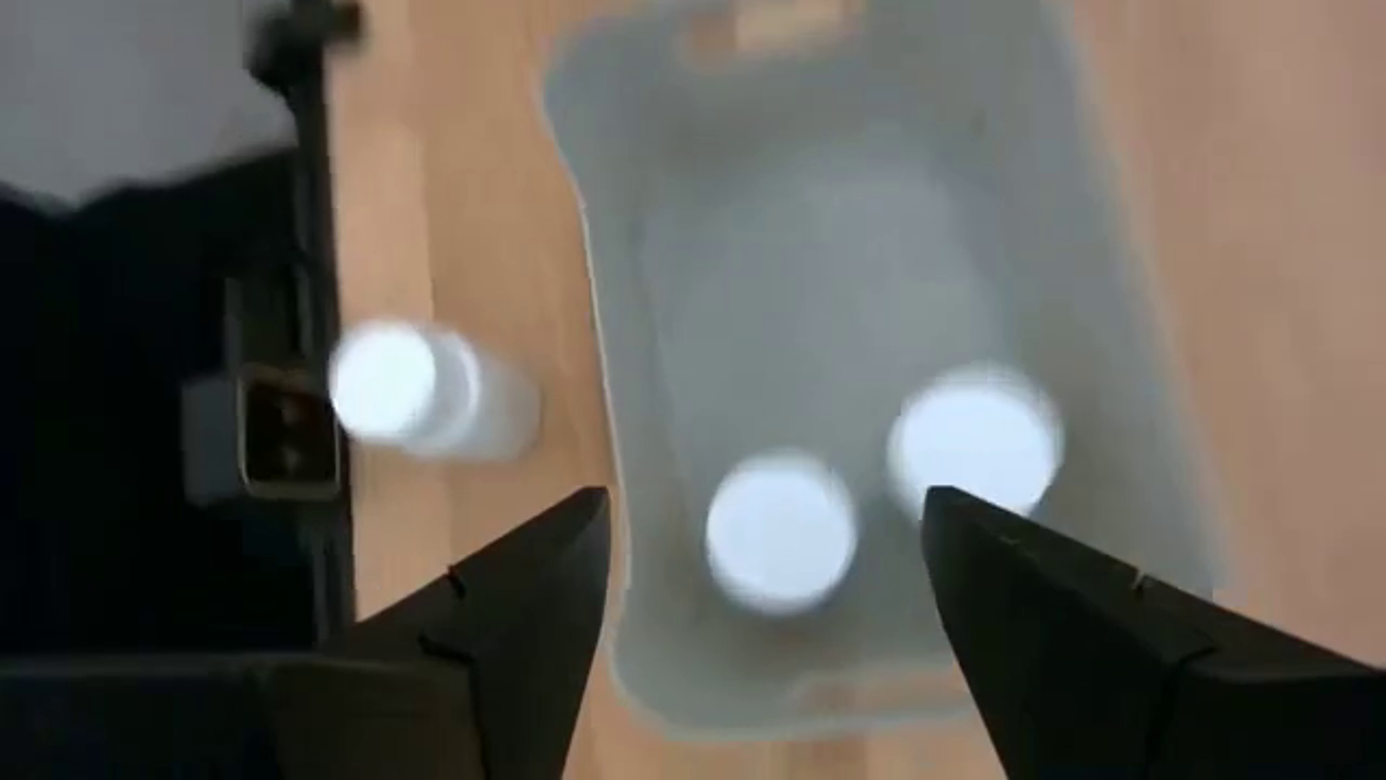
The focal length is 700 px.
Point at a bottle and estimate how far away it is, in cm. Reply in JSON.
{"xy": [436, 399], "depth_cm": 20.3}
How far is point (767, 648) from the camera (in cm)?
23.7
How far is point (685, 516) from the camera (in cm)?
24.3
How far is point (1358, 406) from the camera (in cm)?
21.1
